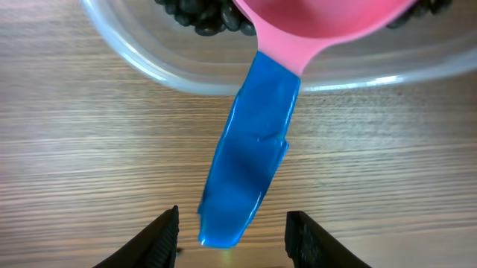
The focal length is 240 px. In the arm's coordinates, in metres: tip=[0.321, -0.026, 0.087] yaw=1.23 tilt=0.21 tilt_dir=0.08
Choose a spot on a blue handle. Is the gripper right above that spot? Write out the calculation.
Blue handle: pixel (252, 146)
Spot straight below the gripper: (234, 214)
Gap right in the image ≈ 0.007 m
Gap up in the image ≈ 0.027 m
Image right, in the arm's axes = (cos(yaw), sin(yaw)) = (cos(1.23), sin(1.23)) = (0.334, 0.942)
Image up, in the arm's axes = (-sin(yaw), cos(yaw)) = (-0.942, 0.334)
Move = gap right × image right + gap up × image up = 0.007 × (0.334, 0.942) + 0.027 × (-0.942, 0.334) = (-0.023, 0.016) m
Target = tip + move = (0.321, -0.026) + (-0.023, 0.016) = (0.298, -0.010) m
Length of the move = √((-0.023)² + 0.016²) = 0.028 m
Lined up (within 0.02 m)? 0.028 ≥ 0.02, so no
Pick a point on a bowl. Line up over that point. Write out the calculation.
Bowl: pixel (426, 50)
Spot straight below the gripper: (234, 214)
Gap right in the image ≈ 0.137 m
Gap up in the image ≈ 0.036 m
Image right, in the arm's axes = (cos(yaw), sin(yaw)) = (cos(1.23), sin(1.23)) = (0.334, 0.942)
Image up, in the arm's axes = (-sin(yaw), cos(yaw)) = (-0.942, 0.334)
Move = gap right × image right + gap up × image up = 0.137 × (0.334, 0.942) + 0.036 × (-0.942, 0.334) = (0.012, 0.141) m
Target = tip + move = (0.321, -0.026) + (0.012, 0.141) = (0.333, 0.115) m
Length of the move = √(0.012² + 0.141²) = 0.142 m
Already lined up (within 0.02 m)? 0.142 ≥ 0.02, so no
